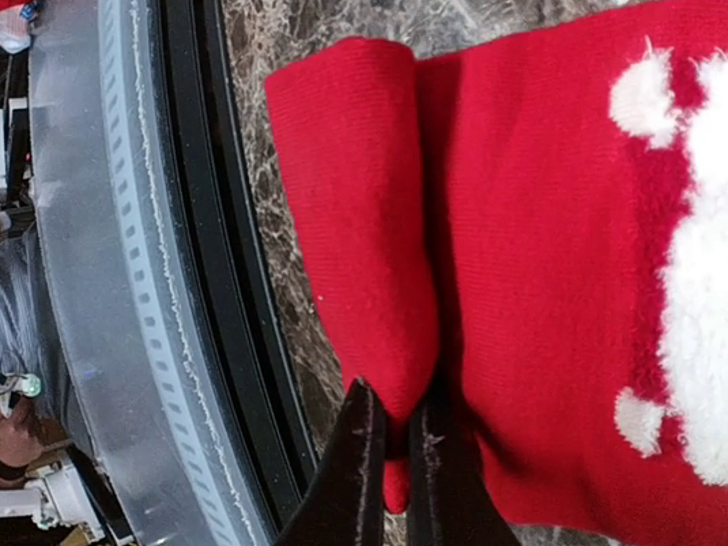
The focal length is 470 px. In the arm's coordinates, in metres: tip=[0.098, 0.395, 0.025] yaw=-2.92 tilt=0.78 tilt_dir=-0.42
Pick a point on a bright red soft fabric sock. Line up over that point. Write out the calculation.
Bright red soft fabric sock: pixel (577, 215)
Going straight down, the gripper lands at: (399, 402)
Gap right in the image ~ 0.027 m
Gap up in the image ~ 0.035 m
Image right, in the arm's axes = (cos(yaw), sin(yaw)) = (cos(-2.92), sin(-2.92)) = (-0.976, -0.220)
Image up, in the arm's axes = (-sin(yaw), cos(yaw)) = (0.220, -0.976)
Move = gap right * image right + gap up * image up = 0.027 * (-0.976, -0.220) + 0.035 * (0.220, -0.976) = (-0.019, -0.040) m
New position = tip + move = (0.098, 0.395) + (-0.019, -0.040) = (0.079, 0.355) m
Length of the move = sqrt((-0.019)**2 + (-0.040)**2) = 0.044 m
Lined up to begin with (within 0.02 m)? 0.044 >= 0.02, so no
